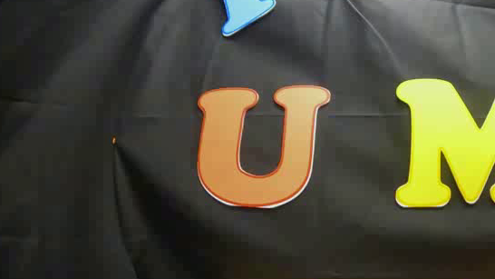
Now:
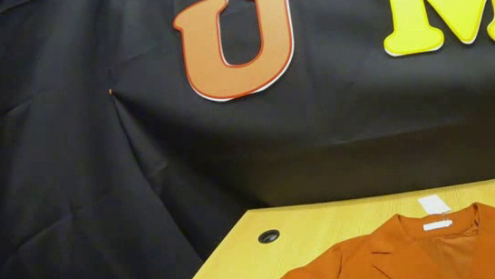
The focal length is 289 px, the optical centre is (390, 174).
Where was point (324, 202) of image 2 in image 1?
hidden
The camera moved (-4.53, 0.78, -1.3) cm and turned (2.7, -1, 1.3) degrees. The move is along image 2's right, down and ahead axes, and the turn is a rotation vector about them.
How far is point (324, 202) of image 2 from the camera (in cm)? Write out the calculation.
In image 1: hidden, so can't triangulate
Estimated depth ≈ 69.0 cm
